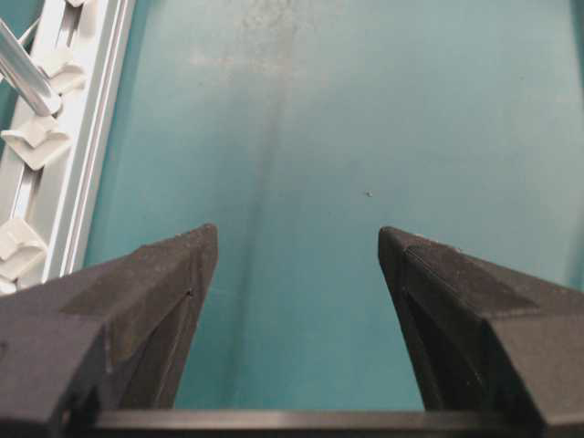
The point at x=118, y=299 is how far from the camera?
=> 9.7 cm or so.
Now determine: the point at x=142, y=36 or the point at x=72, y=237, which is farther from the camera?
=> The point at x=142, y=36 is farther.
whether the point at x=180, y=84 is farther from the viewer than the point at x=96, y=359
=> Yes
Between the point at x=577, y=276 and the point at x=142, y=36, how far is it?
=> Approximately 22.4 cm.
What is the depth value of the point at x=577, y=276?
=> 23.0 cm from the camera.
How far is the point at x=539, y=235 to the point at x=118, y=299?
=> They're about 19.4 cm apart.
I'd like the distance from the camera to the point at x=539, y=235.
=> The camera is 23.8 cm from the point at x=539, y=235.
